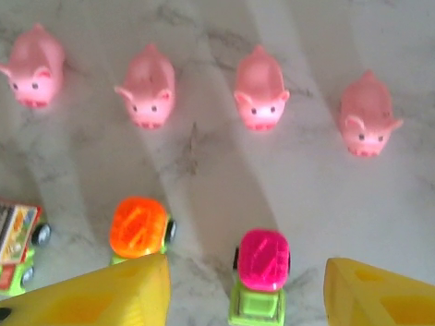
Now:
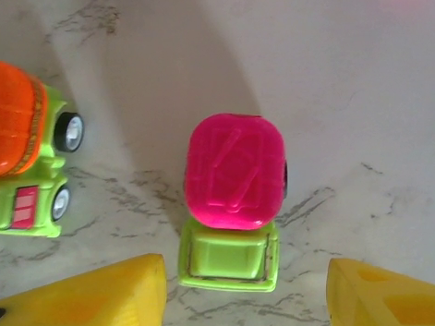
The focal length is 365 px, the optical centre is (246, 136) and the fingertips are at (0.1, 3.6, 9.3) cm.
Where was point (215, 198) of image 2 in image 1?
[254, 272]
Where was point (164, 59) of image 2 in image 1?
[222, 190]
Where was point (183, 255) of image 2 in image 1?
[233, 304]
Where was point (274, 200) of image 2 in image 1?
[283, 275]
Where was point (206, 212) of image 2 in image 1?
[248, 279]
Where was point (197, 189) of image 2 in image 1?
[244, 267]
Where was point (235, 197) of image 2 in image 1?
[263, 272]
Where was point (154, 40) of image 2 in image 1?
[217, 179]
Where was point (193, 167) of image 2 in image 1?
[243, 256]
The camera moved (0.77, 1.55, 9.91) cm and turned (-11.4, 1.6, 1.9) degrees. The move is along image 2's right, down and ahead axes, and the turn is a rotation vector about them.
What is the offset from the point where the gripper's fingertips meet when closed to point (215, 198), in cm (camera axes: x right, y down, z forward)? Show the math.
In image 1: (254, 272)
Lens distortion: small
Without the rotation = (254, 272) rotated by (11.4, -1.6, -1.9) degrees = (247, 194)
Parallax in x = 247 - 215 = 32 px
Pixels from centre = 247 - 246 = 1 px
Depth = (focal length * move right - pixels from centre * move ahead) / parallax = (365 * 0.77 - 1 * 9.91) / 32 = (281.05 - 9.91) / 32 = 271.14 / 32 = 8.5 cm
Right of the camera = (x - centre x) * depth / focal length = (215 - 246) * 8.5 / 365 = -0.7 cm
Down from the camera = (y - centre y) * depth / focal length = (198 - 136) * 8.5 / 365 = 1.4 cm
From the fingertips = (right, down, depth) - fingertips = (-0.7, 1.4, 8.5) - (0.1, 3.6, 9.3) = (-0.8, -2.2, -0.8) cm
If I closed now, would that point be between the fingertips? no
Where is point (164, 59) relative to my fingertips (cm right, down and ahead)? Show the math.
In image 1: (222, 190)
Lens distortion: small
Without the rotation = (222, 190) rotated by (11.4, -1.6, -1.9) degrees = (213, 118)
Parallax in y = 118 - 59 = 59 px
Pixels from centre = 118 - 136 = -18 px
Depth = (focal length * move down - pixels from centre * move ahead) / parallax = (365 * 1.55 - (-18) * 9.91) / 59 = (565.75 - (-178.38)) / 59 = 744.13 / 59 = 12.6 cm
Right of the camera = (x - centre x) * depth / focal length = (164 - 246) * 12.6 / 365 = -2.8 cm
Down from the camera = (y - centre y) * depth / focal length = (59 - 136) * 12.6 / 365 = -2.7 cm
From the fingertips = (right, down, depth) - fingertips = (-2.8, -2.7, 12.6) - (0.1, 3.6, 9.3) = (-2.9, -6.3, 3.3) cm
If I closed now, would that point be between the fingertips? no
